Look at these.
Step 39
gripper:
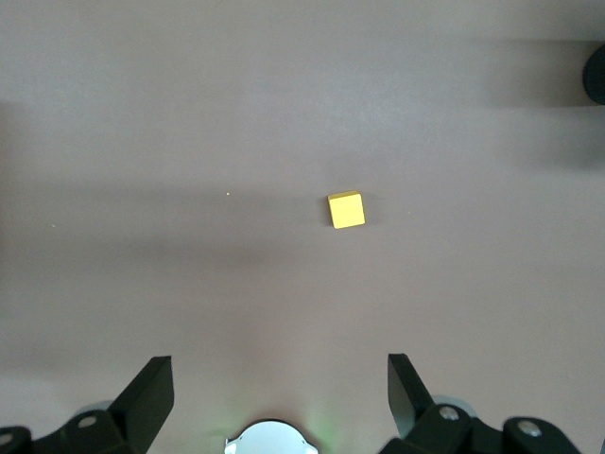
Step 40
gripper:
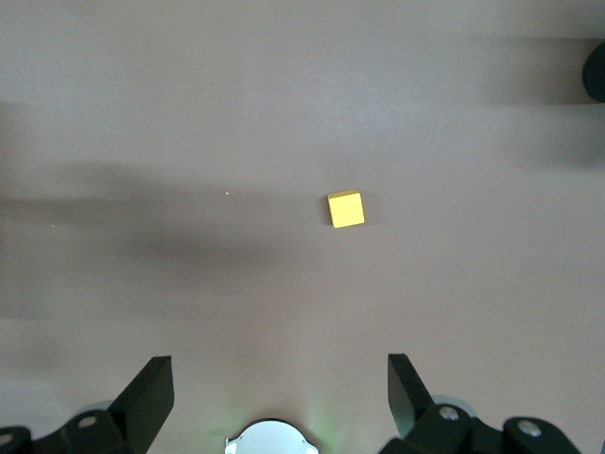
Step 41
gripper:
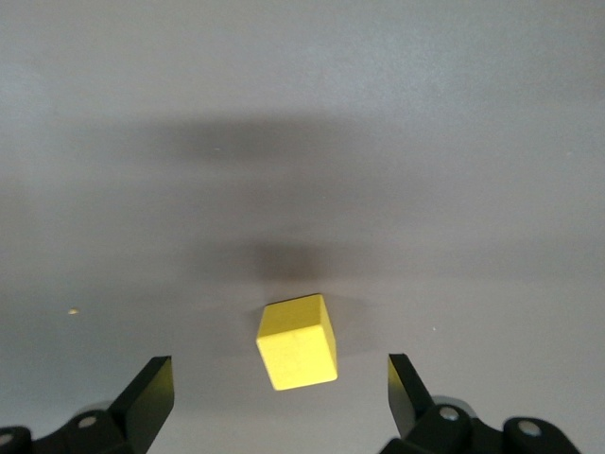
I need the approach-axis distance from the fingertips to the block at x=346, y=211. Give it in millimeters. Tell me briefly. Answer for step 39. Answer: Approximately 421 mm.
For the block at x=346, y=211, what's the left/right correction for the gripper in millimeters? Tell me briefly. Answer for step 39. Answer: Just about 80 mm right.
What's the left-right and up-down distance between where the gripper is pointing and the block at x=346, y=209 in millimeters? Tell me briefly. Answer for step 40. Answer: 80 mm right and 41 mm up.
